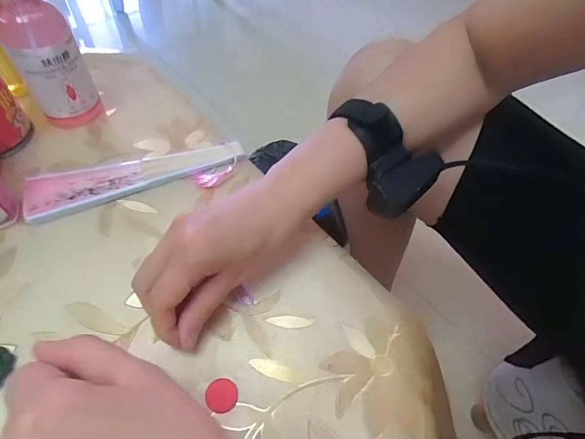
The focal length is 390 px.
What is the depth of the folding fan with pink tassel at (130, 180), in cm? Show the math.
Edge pixels: (23, 203), (244, 153)
Actual span ≈ 22.3 cm
Apparent span = sqrt((244 - 23)^2 + (203 - 153)^2) = 227 px
Distance from the camera = focal length * actual span / apparent span = 390 * 22.3 / 227 = 38.3 cm
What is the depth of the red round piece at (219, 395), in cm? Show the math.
Edge pixels: (221, 377), (221, 414)
Actual span ≈ 2.6 cm
Apparent span = 414 - 377 = 37 px
Distance from the camera = focal length * actual span / apparent span = 390 * 2.6 / 37 = 27.4 cm
